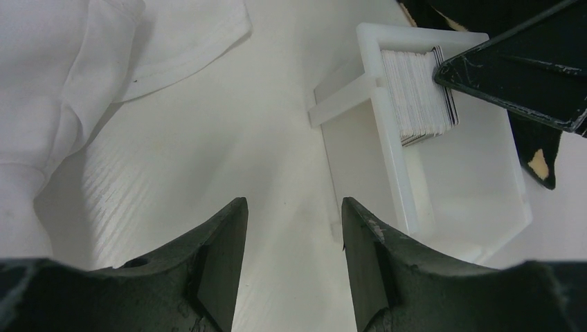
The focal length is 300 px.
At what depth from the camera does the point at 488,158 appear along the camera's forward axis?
0.730ft

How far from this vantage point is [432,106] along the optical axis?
0.609ft

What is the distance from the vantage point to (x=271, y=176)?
213 mm

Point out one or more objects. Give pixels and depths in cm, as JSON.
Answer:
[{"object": "box", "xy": [443, 180], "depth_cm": 25.9}]

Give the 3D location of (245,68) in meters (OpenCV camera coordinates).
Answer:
(-0.038, -0.071, 0.216)

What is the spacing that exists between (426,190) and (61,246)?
0.27m

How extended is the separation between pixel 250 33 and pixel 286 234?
150mm

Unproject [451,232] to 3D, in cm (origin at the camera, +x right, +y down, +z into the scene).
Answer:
(13.3, 5.7, 25.8)

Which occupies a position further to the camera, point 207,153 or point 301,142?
point 301,142

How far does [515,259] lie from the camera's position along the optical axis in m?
0.32

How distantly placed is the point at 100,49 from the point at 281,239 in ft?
0.50

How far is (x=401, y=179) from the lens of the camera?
161 millimetres

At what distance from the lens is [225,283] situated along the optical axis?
0.330 feet

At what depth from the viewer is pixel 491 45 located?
163 mm

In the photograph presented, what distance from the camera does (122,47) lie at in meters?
0.16

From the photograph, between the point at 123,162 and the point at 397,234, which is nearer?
the point at 397,234

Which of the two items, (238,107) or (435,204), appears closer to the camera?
(238,107)

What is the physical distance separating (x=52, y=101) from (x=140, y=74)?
0.05 metres
